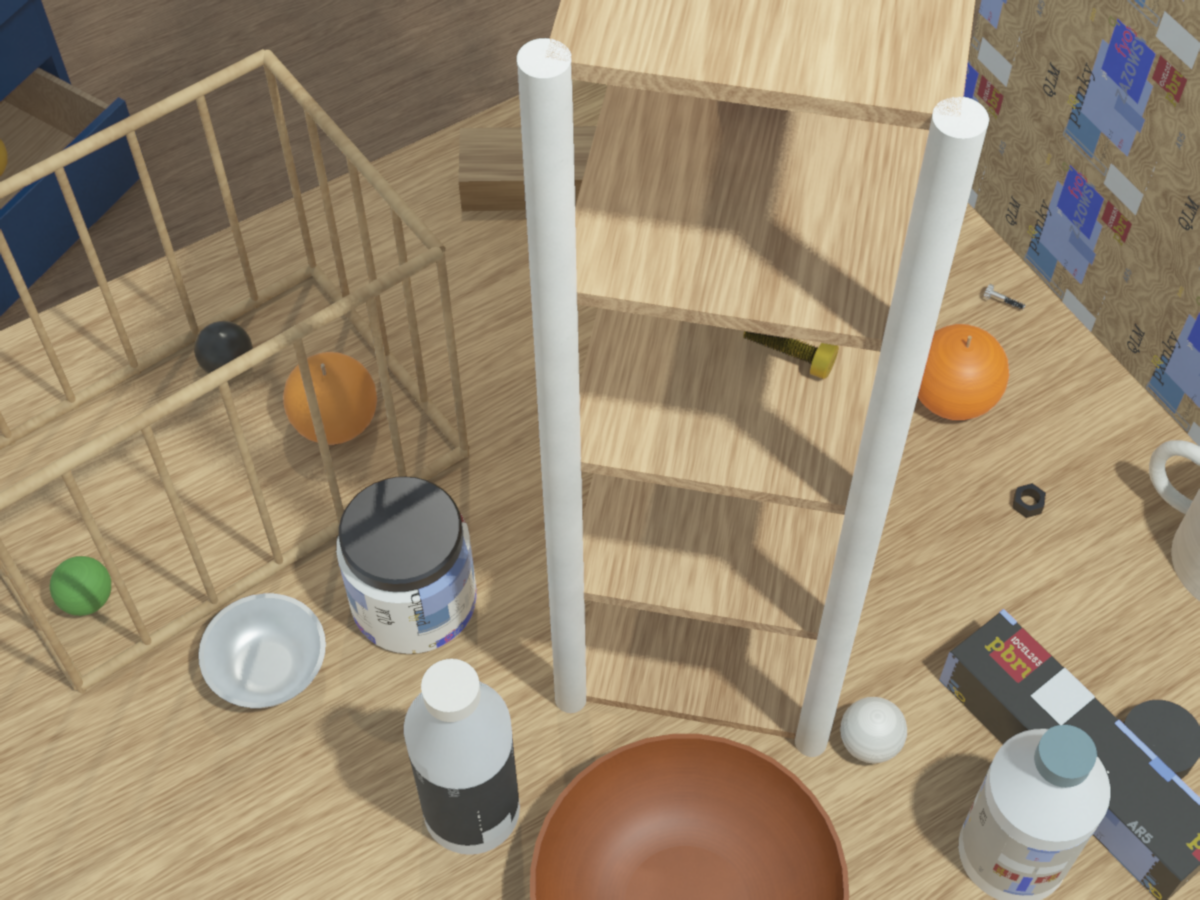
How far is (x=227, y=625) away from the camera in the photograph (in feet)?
3.727

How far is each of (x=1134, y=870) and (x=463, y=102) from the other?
1768 millimetres

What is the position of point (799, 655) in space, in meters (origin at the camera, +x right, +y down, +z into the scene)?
(0.125, 0.129, 1.132)

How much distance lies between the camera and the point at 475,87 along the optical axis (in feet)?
8.516

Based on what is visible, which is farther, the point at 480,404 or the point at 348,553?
the point at 480,404

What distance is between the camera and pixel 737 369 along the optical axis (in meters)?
0.915

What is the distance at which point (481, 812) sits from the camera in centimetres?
102.1

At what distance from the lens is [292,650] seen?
1141 millimetres

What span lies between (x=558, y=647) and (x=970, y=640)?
0.837 ft

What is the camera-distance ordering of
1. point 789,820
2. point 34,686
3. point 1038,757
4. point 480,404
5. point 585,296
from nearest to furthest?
point 585,296
point 1038,757
point 789,820
point 34,686
point 480,404

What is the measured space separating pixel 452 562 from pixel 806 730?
23.4 cm

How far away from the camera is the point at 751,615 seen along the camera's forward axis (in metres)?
0.994

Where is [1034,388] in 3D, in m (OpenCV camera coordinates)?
(0.301, -0.043, 1.250)

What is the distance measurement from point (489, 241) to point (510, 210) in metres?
0.033

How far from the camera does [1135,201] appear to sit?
5.310ft

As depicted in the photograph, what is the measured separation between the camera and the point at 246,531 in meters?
1.192

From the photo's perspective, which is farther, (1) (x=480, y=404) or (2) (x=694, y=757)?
(1) (x=480, y=404)
